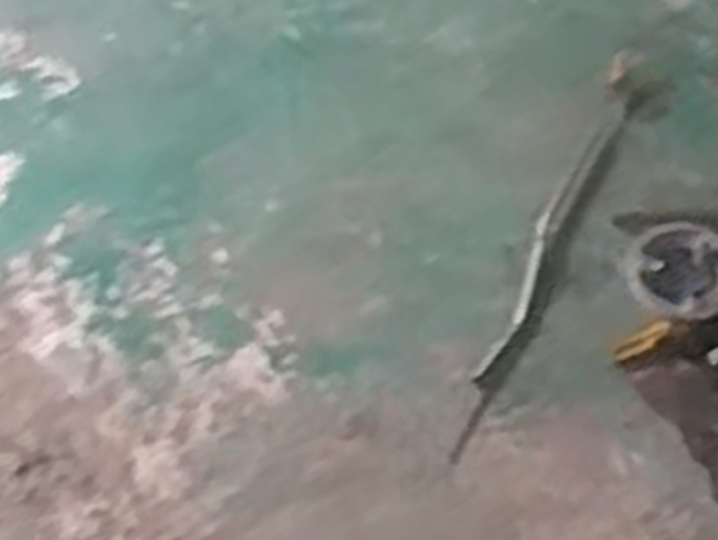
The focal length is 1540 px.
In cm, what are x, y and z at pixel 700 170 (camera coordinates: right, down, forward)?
(37.5, -10.9, 167.0)

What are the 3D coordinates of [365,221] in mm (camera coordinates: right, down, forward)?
(7, -51, 1625)

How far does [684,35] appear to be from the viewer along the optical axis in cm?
175.2

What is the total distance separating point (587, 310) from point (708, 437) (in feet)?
0.606

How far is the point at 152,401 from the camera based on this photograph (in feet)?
4.945

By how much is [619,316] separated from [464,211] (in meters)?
0.207

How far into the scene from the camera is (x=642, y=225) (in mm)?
1618

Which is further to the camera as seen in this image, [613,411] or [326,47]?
[326,47]

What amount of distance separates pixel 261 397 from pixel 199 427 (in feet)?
0.220

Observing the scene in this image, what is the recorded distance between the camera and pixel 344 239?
1.591 m

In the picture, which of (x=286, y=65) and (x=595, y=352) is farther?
(x=286, y=65)

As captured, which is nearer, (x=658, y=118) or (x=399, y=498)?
(x=399, y=498)

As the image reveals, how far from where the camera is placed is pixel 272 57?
1.752 metres

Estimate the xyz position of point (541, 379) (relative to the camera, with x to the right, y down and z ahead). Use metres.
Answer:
(0.182, 0.109, 1.533)

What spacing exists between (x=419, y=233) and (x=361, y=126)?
155mm

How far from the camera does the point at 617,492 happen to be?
1461 mm

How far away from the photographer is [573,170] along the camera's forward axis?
1669 mm

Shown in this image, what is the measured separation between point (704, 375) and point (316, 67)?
0.564 meters

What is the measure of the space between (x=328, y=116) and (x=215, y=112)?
0.125 metres

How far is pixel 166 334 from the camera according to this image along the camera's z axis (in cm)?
154.5

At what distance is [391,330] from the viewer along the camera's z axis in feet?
5.084
